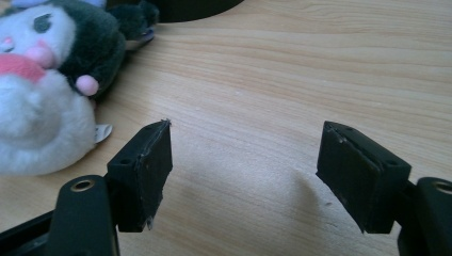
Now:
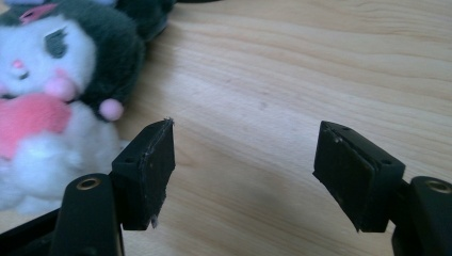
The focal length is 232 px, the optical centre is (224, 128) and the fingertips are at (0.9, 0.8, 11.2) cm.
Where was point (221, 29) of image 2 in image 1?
[200, 38]
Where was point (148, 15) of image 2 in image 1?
[131, 17]
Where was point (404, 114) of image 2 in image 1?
[380, 93]
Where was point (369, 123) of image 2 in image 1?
[345, 102]
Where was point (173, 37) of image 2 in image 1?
[157, 46]
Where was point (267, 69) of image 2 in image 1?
[242, 65]
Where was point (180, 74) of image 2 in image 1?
[161, 72]
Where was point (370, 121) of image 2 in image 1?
[346, 100]
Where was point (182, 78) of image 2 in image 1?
[162, 75]
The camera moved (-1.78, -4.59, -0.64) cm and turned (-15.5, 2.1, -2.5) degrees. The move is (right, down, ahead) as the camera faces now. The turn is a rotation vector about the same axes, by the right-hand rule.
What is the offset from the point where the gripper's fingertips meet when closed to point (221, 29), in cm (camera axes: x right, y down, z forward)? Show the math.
In image 1: (200, 38)
Lens distortion: small
Corrected for the turn = (200, 38) rotated by (15.5, -2.1, 2.5) degrees = (193, -47)
Parallax in y = -47 - 29 = -76 px
Pixels from centre = -47 - 128 = -175 px
Depth = (focal length * move down - pixels from centre * move ahead) / parallax = (232 * (-4.59) - (-175) * (-0.64)) / (-76) = (-1064.88 - 112) / (-76) = -1176.88 / (-76) = 15.5 cm
Right of the camera = (x - centre x) * depth / focal length = (221 - 224) * 15.5 / 232 = -0.2 cm
Down from the camera = (y - centre y) * depth / focal length = (29 - 128) * 15.5 / 232 = -6.6 cm
From the fingertips = (right, down, depth) - fingertips = (-0.2, -6.6, 15.5) - (0.9, 0.8, 11.2) = (-1.1, -7.4, 4.3) cm
Would the fingertips close on that exact spot? no
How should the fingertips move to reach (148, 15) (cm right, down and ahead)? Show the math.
In image 1: (131, 17)
Lens distortion: small
Corrected for the turn = (131, 17) rotated by (15.5, -2.1, 2.5) degrees = (109, -83)
Parallax in y = -83 - 15 = -98 px
Pixels from centre = -83 - 128 = -211 px
Depth = (focal length * move down - pixels from centre * move ahead) / parallax = (232 * (-4.59) - (-211) * (-0.64)) / (-98) = (-1064.88 - 135.04) / (-98) = -1199.92 / (-98) = 12.2 cm
Right of the camera = (x - centre x) * depth / focal length = (148 - 224) * 12.2 / 232 = -4.0 cm
Down from the camera = (y - centre y) * depth / focal length = (15 - 128) * 12.2 / 232 = -5.9 cm
From the fingertips = (right, down, depth) - fingertips = (-4.0, -5.9, 12.2) - (0.9, 0.8, 11.2) = (-4.9, -6.7, 1.0) cm
Would the fingertips close on that exact spot? no
